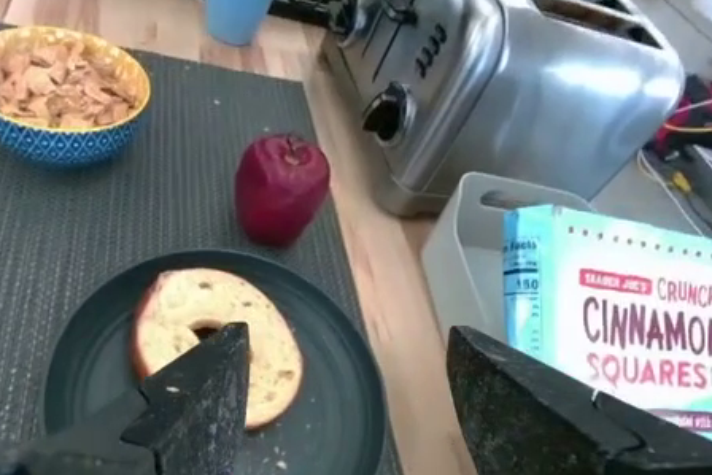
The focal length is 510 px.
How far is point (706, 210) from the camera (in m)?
2.741
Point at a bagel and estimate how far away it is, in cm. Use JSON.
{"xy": [199, 297], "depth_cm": 31.6}
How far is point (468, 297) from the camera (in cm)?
37.6
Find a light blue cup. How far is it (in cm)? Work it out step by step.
Position in the image: (228, 0)
Endpoints: (205, 7), (267, 7)
Size in pixels = 267 - 205 = 62 px
Actual size ≈ 6.6 cm
Depth = focal length × actual size / size in pixels = 510 × 6.6 / 62 = 54.3 cm
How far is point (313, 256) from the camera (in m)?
0.409
